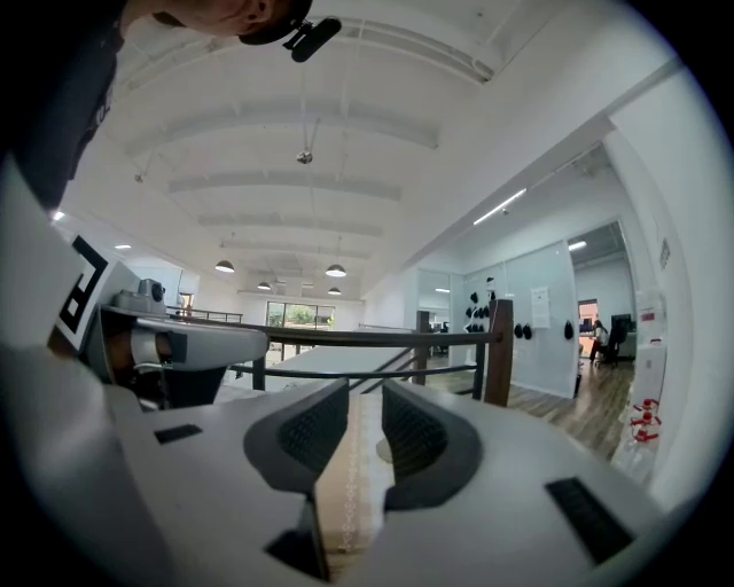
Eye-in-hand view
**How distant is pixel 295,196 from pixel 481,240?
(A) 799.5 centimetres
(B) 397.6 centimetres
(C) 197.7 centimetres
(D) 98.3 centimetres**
B

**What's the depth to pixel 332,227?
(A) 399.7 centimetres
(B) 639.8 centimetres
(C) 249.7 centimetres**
A

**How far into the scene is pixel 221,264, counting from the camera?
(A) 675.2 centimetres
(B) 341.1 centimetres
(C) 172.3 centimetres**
B

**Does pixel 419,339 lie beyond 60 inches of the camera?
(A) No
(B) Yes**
A

